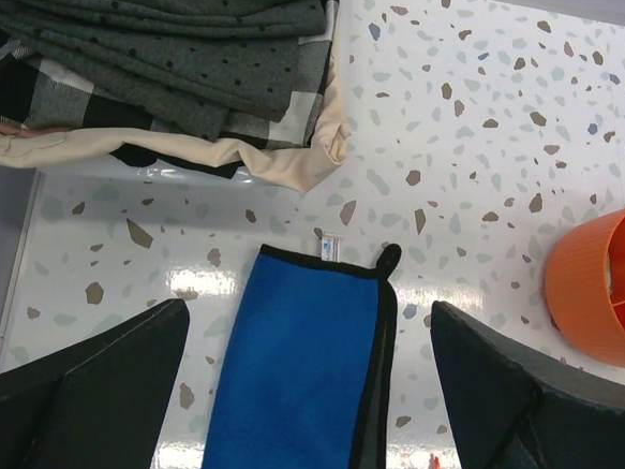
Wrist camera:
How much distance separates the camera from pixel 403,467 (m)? approx. 0.362 meters
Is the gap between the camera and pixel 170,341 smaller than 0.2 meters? yes
